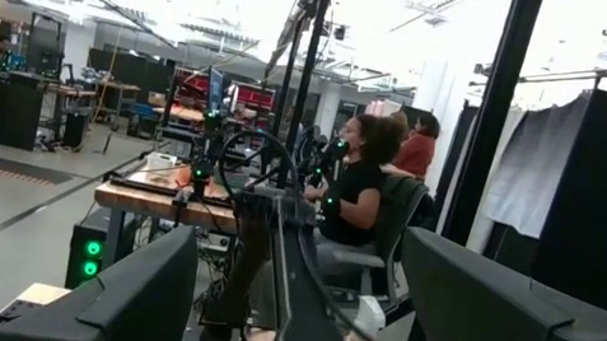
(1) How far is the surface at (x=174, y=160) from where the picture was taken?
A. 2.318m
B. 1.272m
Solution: A. 2.318m
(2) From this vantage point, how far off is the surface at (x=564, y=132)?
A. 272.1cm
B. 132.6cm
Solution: A. 272.1cm
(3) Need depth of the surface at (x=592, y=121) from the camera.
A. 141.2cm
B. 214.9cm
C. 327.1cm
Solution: B. 214.9cm
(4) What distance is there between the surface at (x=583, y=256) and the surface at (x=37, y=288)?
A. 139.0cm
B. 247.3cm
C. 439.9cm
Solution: B. 247.3cm
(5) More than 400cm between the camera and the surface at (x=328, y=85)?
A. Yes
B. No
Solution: A. Yes
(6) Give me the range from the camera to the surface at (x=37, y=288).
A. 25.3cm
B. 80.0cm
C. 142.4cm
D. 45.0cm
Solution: B. 80.0cm
